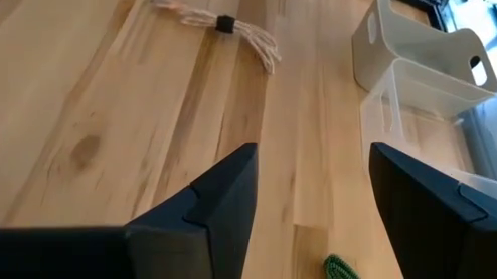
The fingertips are 209 mm off the table.
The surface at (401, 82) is 47 mm above the table.
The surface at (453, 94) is 57 mm above the table.
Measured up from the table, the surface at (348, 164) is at 0 mm.
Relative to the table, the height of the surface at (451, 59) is 31 mm.
